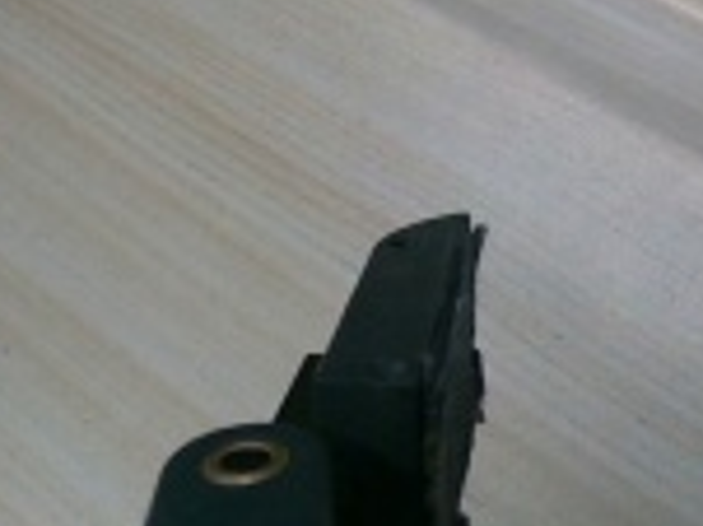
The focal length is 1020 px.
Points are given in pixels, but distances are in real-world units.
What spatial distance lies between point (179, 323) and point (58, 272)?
26mm

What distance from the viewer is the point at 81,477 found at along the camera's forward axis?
0.553 ft

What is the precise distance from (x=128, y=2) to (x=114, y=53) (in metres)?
0.013

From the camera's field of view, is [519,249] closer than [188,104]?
Yes

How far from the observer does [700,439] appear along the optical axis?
0.469ft

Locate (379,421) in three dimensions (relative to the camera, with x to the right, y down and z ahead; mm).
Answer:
(2, 11, 74)

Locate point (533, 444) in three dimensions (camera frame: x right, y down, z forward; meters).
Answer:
(0.027, 0.027, 0.150)

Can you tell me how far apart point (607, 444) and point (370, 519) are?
3.13 inches

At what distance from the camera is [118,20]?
0.212 m

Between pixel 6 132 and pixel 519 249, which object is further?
pixel 6 132

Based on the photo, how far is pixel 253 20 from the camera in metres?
0.203

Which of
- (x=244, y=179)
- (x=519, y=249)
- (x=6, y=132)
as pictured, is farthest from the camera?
(x=6, y=132)

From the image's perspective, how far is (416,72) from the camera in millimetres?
187

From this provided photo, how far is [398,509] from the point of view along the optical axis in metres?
0.076

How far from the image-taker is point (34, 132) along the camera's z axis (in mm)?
204

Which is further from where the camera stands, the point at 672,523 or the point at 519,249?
the point at 519,249

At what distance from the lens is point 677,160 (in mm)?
164

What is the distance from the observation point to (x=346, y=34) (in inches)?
7.69

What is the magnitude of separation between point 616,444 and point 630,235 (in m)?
0.035

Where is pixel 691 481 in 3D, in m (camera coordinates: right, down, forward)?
(0.049, 0.032, 0.141)

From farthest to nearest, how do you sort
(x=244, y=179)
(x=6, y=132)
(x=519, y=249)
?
(x=6, y=132), (x=244, y=179), (x=519, y=249)

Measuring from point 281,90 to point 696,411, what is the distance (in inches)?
3.79
